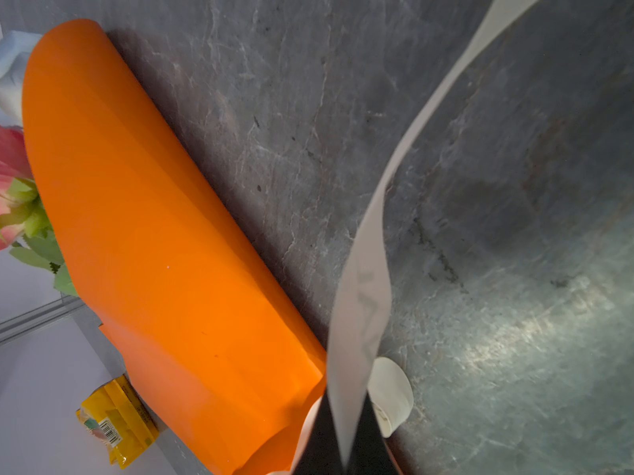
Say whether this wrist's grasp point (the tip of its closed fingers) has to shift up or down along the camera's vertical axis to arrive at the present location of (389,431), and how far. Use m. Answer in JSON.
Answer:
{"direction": "down", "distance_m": 0.051}

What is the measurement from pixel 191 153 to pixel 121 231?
0.199 feet

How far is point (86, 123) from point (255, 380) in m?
0.170

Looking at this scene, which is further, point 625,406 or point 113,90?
point 113,90

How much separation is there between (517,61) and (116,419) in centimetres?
69.9

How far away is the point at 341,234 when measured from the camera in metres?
0.131

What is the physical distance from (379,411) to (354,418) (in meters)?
0.090

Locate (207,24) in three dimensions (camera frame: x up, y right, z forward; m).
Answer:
(0.101, -0.055, 0.138)

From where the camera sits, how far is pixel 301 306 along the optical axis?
0.169 metres

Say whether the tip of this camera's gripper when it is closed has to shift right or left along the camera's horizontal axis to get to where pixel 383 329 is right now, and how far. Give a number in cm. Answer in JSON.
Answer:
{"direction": "right", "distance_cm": 2.5}

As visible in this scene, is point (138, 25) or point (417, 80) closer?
point (417, 80)

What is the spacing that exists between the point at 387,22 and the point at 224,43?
8.7 centimetres

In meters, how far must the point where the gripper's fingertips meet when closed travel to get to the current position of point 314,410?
0.069

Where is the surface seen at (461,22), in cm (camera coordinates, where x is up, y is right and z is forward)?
(6.2, 4.5, 7.6)

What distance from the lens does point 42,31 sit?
0.835ft

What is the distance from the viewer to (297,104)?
122 millimetres

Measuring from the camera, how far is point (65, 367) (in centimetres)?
66.9

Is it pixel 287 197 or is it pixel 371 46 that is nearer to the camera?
pixel 371 46

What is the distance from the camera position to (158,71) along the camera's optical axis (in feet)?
0.575

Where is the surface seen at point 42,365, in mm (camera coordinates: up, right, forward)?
(-260, -593, 658)

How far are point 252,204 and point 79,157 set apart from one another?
0.324ft

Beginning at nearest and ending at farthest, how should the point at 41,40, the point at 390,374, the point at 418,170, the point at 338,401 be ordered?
the point at 338,401, the point at 418,170, the point at 390,374, the point at 41,40

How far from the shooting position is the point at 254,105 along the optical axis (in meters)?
0.137

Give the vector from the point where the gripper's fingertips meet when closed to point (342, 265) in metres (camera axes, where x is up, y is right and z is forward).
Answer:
(0.034, 0.005, 0.042)

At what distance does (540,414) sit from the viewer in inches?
4.00

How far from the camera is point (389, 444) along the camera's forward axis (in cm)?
16.4

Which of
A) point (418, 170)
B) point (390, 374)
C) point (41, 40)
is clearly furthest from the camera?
point (41, 40)
